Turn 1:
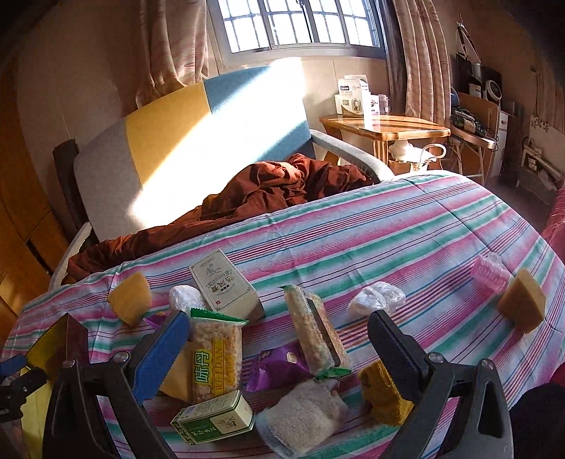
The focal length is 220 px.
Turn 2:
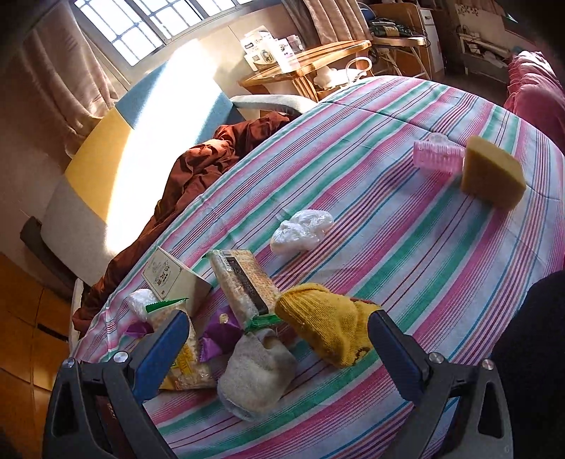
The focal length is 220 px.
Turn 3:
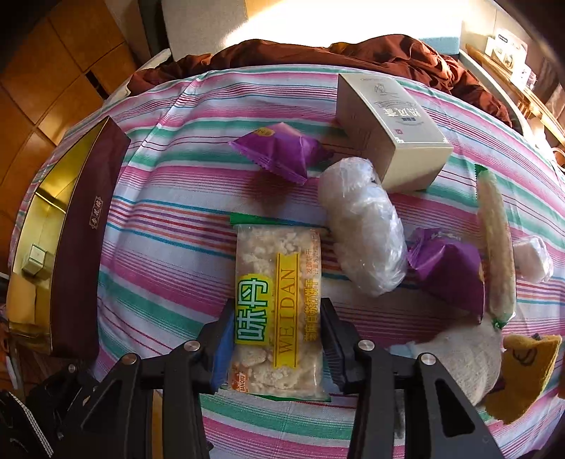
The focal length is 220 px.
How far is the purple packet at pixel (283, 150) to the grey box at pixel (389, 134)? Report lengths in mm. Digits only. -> 65
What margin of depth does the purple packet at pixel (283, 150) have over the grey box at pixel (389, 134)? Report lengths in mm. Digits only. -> 22
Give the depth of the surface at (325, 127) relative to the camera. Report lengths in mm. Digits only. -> 172
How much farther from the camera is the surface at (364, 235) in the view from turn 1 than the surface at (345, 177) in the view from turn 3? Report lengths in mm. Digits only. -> 216
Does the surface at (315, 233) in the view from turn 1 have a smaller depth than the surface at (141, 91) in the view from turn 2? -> Yes.
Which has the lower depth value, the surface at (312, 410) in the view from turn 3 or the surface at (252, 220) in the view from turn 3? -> surface at (312, 410) in the view from turn 3
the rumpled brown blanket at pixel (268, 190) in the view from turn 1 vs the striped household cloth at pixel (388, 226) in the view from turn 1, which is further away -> rumpled brown blanket
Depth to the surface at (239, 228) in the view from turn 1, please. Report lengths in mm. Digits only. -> 397
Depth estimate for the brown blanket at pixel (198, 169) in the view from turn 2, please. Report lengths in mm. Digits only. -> 537
